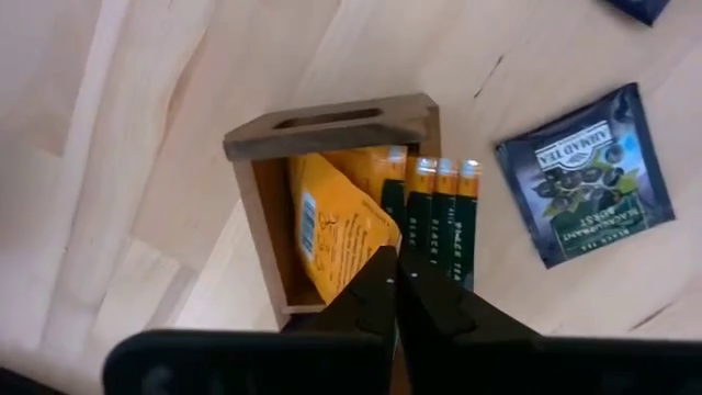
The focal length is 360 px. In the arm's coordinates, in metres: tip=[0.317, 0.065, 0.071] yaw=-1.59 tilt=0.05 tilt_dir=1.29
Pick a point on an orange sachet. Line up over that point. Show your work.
Orange sachet: pixel (341, 237)
Going straight down, the gripper lands at: (381, 186)
Error right in the picture ~ -0.015 m
Error up in the picture ~ 0.003 m
Picture right, in the arm's axes = (cos(yaw), sin(yaw)) = (cos(-1.59), sin(-1.59)) = (-0.019, -1.000)
Picture up, in the arm's axes = (-sin(yaw), cos(yaw)) = (1.000, -0.019)
Move = error right * picture right + error up * picture up = -0.015 * (-0.019, -1.000) + 0.003 * (1.000, -0.019) = (0.003, 0.015) m
Goal = tip + move = (0.317, 0.065) + (0.003, 0.015) = (0.320, 0.080) m
Distance to move = sqrt(0.003**2 + 0.015**2) = 0.015 m
Lined up before the move (within 0.02 m)? 0.015 < 0.02, so yes
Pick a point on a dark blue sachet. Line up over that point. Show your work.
Dark blue sachet: pixel (585, 175)
Going straight down, the gripper lands at: (381, 186)
Error right in the picture ~ 0.099 m
Error up in the picture ~ 0.009 m
Picture right, in the arm's axes = (cos(yaw), sin(yaw)) = (cos(-1.59), sin(-1.59)) = (-0.019, -1.000)
Picture up, in the arm's axes = (-sin(yaw), cos(yaw)) = (1.000, -0.019)
Move = error right * picture right + error up * picture up = 0.099 * (-0.019, -1.000) + 0.009 * (1.000, -0.019) = (0.007, -0.099) m
Goal = tip + move = (0.317, 0.065) + (0.007, -0.099) = (0.324, -0.034) m
Distance to move = sqrt(0.007**2 + (-0.099)**2) = 0.099 m
Lined up before the move (within 0.02 m)? 0.099 >= 0.02, so no
